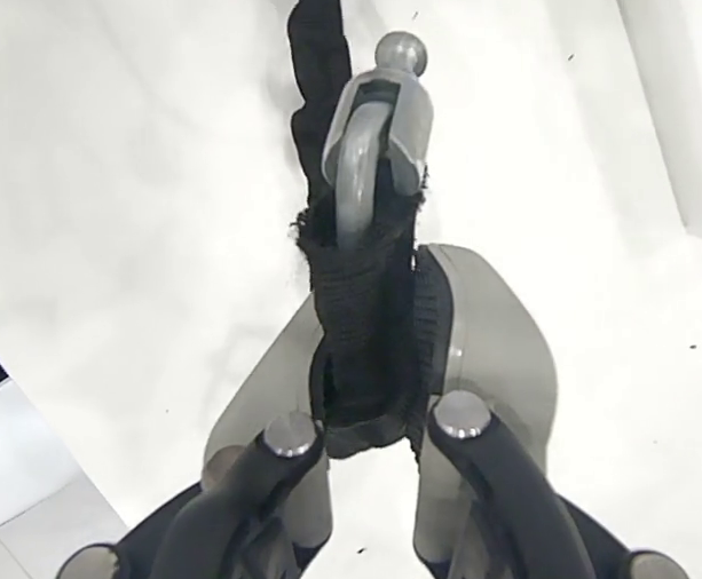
[request] Do you think the spot at (18, 484) or the spot at (560, 196) is closer to the camera? Return JSON.
[reply] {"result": "spot at (560, 196)"}
[request] What's the z-distance of the spot at (677, 199) from the camera, in inches? Return JSON.
[reply] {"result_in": 10.9}
[request] From where this photo was taken, how far away is the spot at (661, 385), in inches? Return JSON.
[reply] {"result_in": 12.1}
